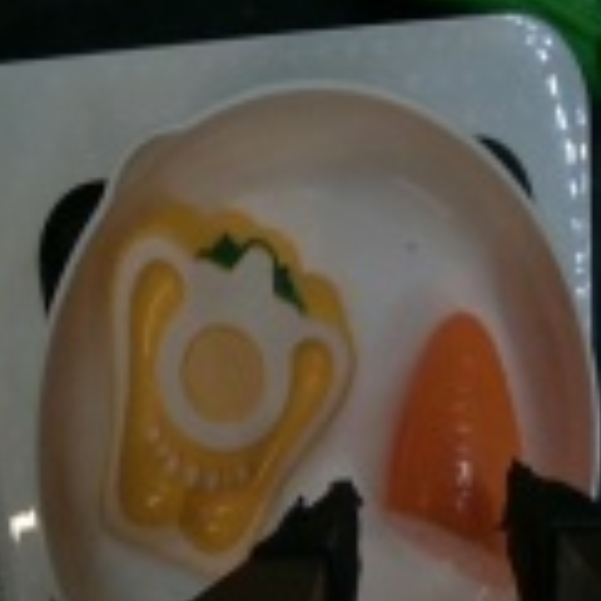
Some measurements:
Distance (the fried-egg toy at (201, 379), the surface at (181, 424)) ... 0.3 inches.
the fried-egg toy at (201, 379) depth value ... 6.7 inches.
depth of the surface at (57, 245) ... 7.5 inches.
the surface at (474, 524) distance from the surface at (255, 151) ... 3.0 inches.
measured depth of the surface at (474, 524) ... 6.4 inches.
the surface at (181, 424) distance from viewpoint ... 6.7 inches.
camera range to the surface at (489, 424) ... 6.5 inches.
